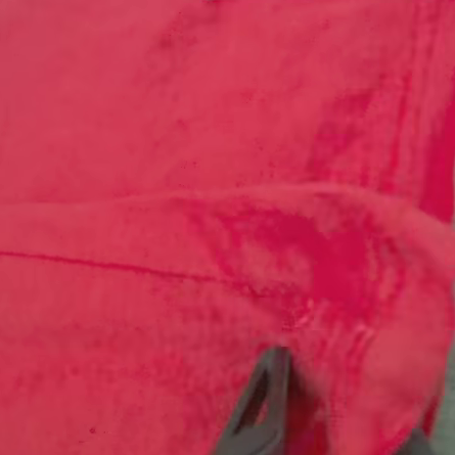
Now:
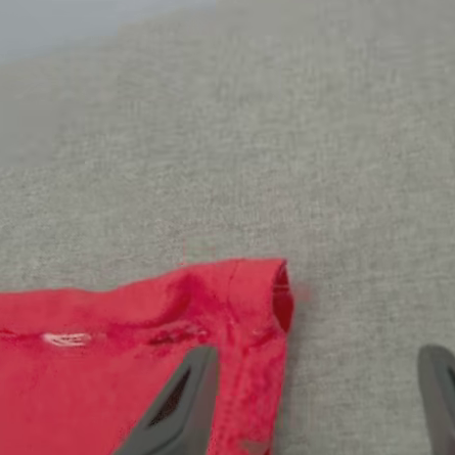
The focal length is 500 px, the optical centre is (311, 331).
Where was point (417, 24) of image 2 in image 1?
out of view
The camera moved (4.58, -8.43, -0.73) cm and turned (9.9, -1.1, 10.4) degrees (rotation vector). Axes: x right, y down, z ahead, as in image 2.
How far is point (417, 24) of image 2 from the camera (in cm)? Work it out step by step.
Match in image 1: out of view, so can't triangulate
Estimated depth ≈ 20.8 cm
